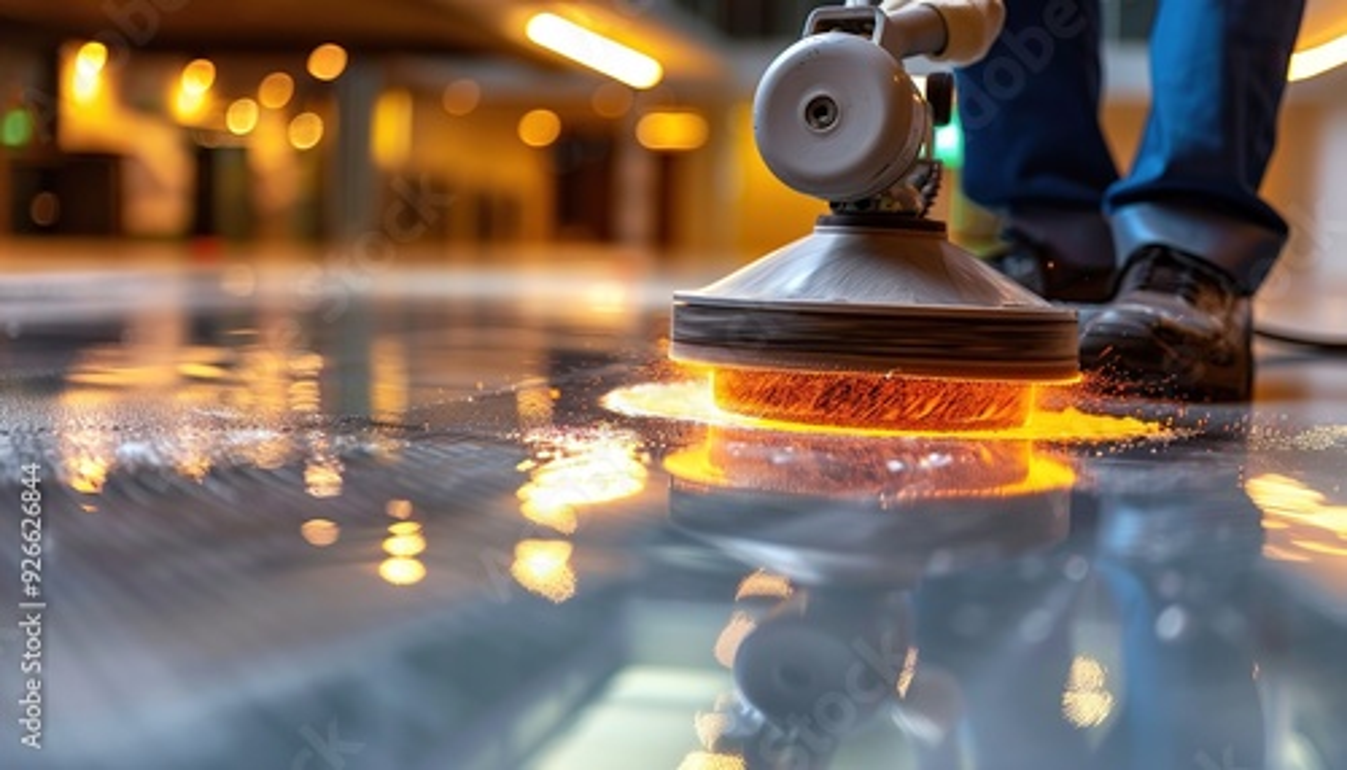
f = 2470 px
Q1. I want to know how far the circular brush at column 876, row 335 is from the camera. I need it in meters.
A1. 2.298 meters

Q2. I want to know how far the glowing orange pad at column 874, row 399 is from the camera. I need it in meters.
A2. 2.380 meters

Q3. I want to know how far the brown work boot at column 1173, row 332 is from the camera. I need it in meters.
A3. 2.778 meters

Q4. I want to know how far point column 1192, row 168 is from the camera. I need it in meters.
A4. 3.004 meters

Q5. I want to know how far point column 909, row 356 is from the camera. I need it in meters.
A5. 2.298 meters

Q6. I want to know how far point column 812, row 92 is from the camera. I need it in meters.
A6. 2.290 meters

